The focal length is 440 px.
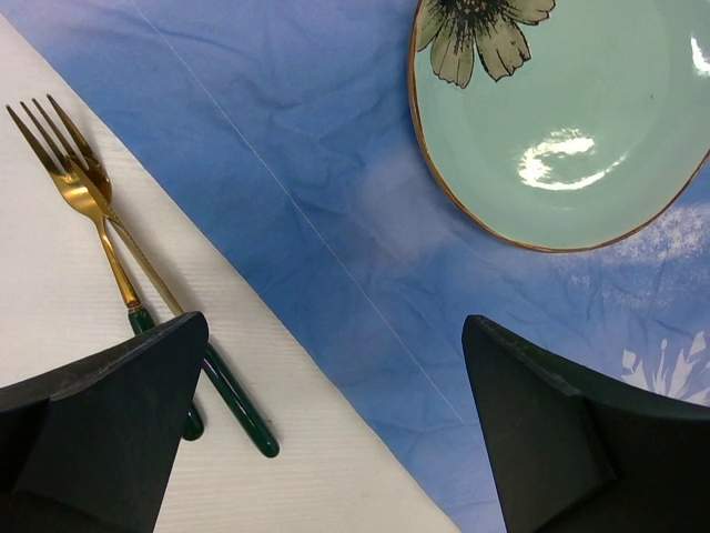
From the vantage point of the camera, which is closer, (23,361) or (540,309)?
(23,361)

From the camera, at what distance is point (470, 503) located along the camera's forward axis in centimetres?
30.3

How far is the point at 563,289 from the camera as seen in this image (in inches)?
10.93

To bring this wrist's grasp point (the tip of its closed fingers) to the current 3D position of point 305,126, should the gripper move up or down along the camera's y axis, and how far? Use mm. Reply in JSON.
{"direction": "up", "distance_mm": 94}

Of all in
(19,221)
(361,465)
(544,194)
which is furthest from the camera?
(361,465)

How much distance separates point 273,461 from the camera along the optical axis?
268 mm

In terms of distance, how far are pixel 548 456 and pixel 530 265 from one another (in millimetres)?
202

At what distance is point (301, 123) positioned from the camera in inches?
8.93

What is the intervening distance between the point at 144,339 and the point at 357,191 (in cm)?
15.2

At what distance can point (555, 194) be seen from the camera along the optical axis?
261 mm

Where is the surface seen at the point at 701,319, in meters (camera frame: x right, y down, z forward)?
(0.249, 0.032, 0.304)

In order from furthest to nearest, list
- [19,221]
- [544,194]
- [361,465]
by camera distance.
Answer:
[361,465] > [544,194] > [19,221]

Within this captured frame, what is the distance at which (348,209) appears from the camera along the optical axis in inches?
9.50

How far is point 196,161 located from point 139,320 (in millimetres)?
89

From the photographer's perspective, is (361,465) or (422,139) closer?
(422,139)

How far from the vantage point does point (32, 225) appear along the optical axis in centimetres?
21.5

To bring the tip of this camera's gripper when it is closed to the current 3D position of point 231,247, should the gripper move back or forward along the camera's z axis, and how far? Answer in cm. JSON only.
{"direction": "forward", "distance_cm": 8.5}

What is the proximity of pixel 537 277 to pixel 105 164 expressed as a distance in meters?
0.25

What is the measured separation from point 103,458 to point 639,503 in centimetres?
9.7

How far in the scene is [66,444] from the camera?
77 mm

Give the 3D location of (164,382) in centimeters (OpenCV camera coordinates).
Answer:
(-5.0, 3.0, 11.7)

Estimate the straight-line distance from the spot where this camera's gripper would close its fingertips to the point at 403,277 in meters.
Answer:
0.11

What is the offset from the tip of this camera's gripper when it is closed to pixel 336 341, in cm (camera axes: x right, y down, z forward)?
(-0.3, 2.3, 10.8)

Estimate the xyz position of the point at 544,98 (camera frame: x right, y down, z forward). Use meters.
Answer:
(0.111, -0.100, 0.246)

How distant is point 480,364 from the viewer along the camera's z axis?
0.13m

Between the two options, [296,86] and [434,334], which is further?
[434,334]

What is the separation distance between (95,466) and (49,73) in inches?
7.84
